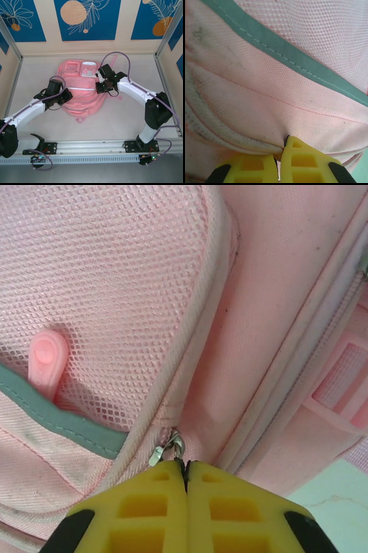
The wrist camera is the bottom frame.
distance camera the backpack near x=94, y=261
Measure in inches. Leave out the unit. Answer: 3.6
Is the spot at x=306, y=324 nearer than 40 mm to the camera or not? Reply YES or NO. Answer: NO
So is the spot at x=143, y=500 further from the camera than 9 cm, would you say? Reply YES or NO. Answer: NO
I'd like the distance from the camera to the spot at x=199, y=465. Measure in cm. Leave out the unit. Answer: 8.6
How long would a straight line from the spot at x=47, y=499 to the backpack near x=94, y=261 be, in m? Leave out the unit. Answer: 0.088
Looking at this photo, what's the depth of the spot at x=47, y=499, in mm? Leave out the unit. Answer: 113
